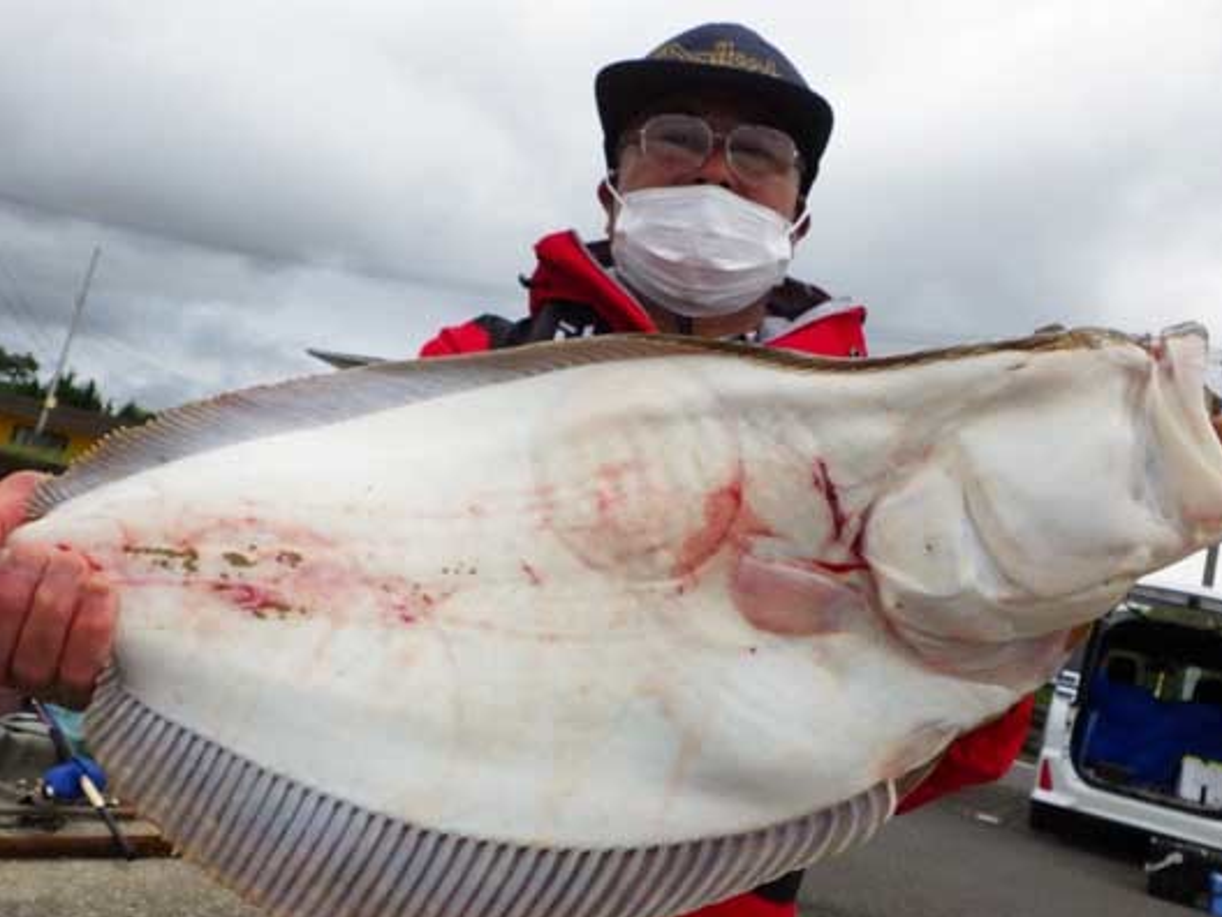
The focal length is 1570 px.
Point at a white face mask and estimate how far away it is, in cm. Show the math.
Location: (700, 248)
Endpoints: (612, 237), (790, 258)
Size in pixels = √((790 - 612)² + (258 - 237)²) = 179 px
Physical size ≈ 13.8 cm
Distance from the camera = focal length × physical size / size in pixels = 1570 × 13.8 / 179 = 121.0 cm
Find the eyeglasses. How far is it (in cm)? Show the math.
Location: (700, 142)
Endpoints: (626, 140), (797, 158)
Size in pixels = √((797 - 626)² + (158 - 140)²) = 172 px
Physical size ≈ 13.7 cm
Distance from the camera = focal length × physical size / size in pixels = 1570 × 13.7 / 172 = 125.1 cm
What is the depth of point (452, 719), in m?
0.890
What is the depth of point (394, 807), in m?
0.888
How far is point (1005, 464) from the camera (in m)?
0.884
